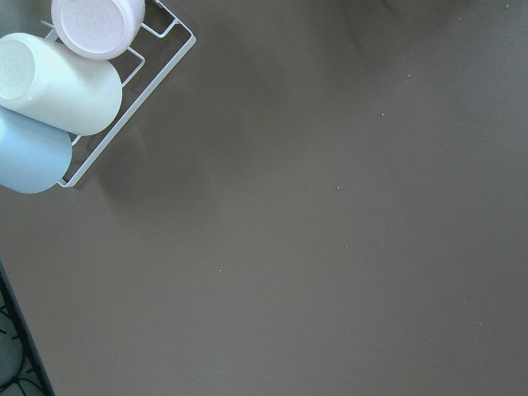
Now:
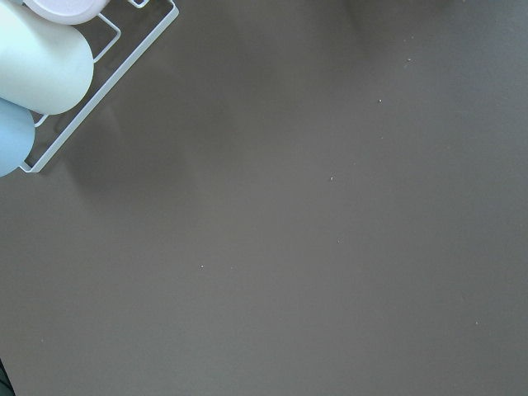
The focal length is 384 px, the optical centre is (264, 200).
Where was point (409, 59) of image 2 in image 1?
[409, 75]
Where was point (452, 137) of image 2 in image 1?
[452, 146]
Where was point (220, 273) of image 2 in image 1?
[237, 276]
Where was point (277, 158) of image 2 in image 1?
[287, 170]
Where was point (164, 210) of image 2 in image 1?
[185, 219]
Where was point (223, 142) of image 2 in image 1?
[237, 156]
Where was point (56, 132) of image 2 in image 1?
[88, 150]
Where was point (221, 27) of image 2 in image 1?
[234, 52]
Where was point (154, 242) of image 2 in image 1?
[176, 249]
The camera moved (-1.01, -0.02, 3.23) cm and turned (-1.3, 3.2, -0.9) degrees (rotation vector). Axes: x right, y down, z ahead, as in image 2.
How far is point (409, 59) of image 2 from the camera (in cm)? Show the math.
Same point in image 1: (409, 75)
Lens distortion: small
Without the rotation = (409, 75) rotated by (1.3, -3.2, 0.9) degrees = (388, 70)
Shift in x = 388 - 409 = -21 px
Pixels from centre = 388 - 264 = 124 px
Depth = (focal length * move right - pixels from centre * move ahead) / shift = (384 * (-1.01) - 124 * 3.23) / (-21) = (-387.84 - 400.52) / (-21) = -788.36 / (-21) = 37.5 cm
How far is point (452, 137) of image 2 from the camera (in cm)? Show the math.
Same point in image 1: (452, 146)
Lens distortion: small
Without the rotation = (452, 146) rotated by (1.3, -3.2, 0.9) degrees = (428, 141)
Shift in x = 428 - 452 = -24 px
Pixels from centre = 428 - 264 = 164 px
Depth = (focal length * move right - pixels from centre * move ahead) / shift = (384 * (-1.01) - 164 * 3.23) / (-24) = (-387.84 - 529.72) / (-24) = -917.56 / (-24) = 38.2 cm
